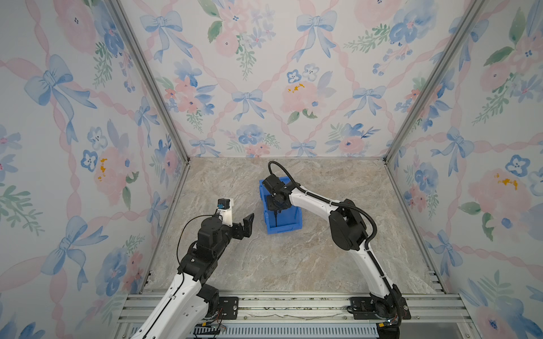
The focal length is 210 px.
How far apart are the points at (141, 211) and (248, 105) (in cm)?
65.4
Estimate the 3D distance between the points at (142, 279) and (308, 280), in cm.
67.3
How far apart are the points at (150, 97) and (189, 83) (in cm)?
18.2
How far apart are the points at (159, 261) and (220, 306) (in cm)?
32.2
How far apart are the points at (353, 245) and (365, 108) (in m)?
0.705
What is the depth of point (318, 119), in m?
1.066
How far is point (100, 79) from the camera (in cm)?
64.7
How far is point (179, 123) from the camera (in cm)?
108.3
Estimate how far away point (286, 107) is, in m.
1.017
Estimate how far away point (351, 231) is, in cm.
61.7
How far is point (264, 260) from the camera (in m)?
0.867
